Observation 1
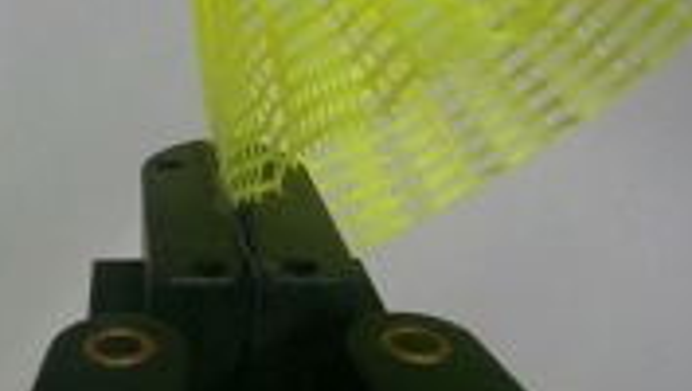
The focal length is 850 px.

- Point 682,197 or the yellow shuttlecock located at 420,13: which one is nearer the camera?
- The yellow shuttlecock located at 420,13
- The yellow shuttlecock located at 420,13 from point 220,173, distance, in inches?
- Around 1.4 in
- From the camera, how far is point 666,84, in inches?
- Around 12.0 in
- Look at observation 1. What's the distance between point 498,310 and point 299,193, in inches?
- Around 6.5 in
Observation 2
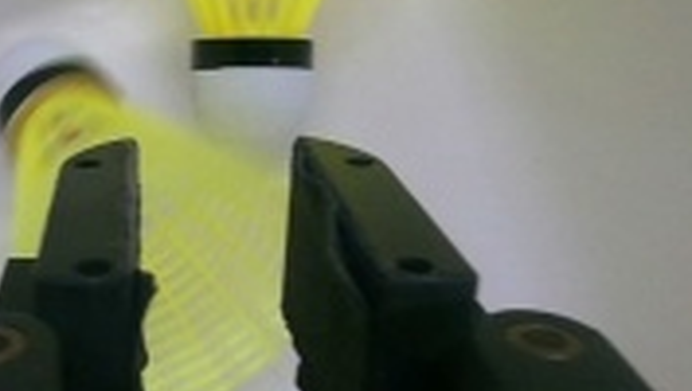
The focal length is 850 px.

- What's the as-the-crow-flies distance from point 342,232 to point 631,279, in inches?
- Around 6.2 in
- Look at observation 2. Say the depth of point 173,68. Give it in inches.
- Around 7.9 in
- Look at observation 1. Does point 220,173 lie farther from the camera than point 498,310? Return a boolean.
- False
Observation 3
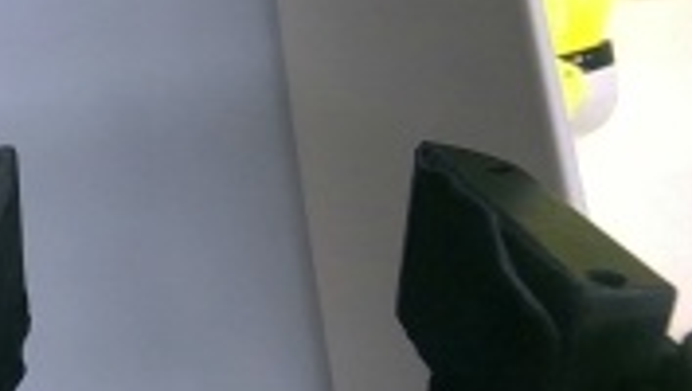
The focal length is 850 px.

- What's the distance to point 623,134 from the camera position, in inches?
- Around 10.7 in
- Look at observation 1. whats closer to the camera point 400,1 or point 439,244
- Point 400,1
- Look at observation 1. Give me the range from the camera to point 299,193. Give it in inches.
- Around 4.4 in
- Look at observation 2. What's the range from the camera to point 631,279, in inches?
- Around 9.2 in
